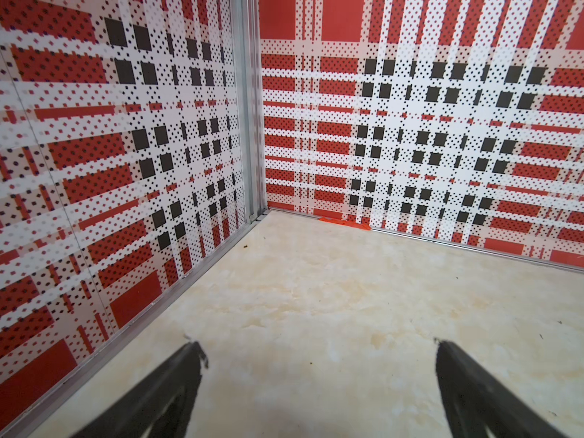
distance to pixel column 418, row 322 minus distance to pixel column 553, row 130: -67 mm
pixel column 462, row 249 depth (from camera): 417 mm
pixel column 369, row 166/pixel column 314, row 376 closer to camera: pixel column 314, row 376
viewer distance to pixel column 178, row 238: 411 mm
